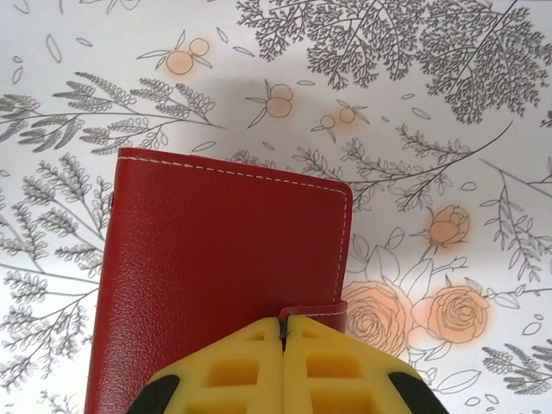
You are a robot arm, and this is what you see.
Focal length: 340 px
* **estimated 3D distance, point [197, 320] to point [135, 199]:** 3.7 cm
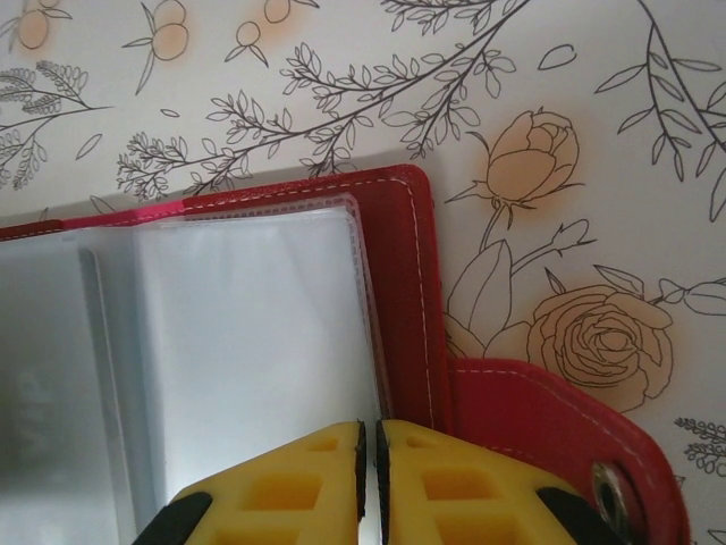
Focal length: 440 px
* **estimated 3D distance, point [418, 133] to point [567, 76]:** 3.1 cm
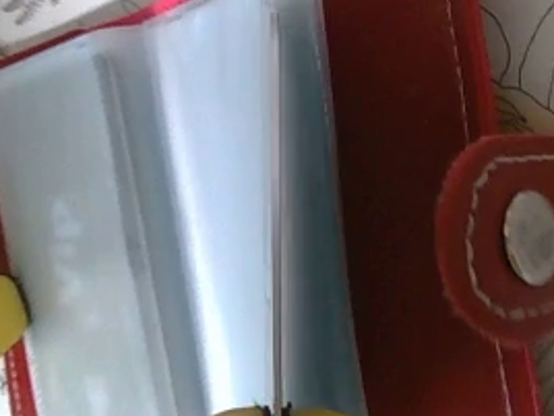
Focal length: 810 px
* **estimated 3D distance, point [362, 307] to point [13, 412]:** 13.3 cm
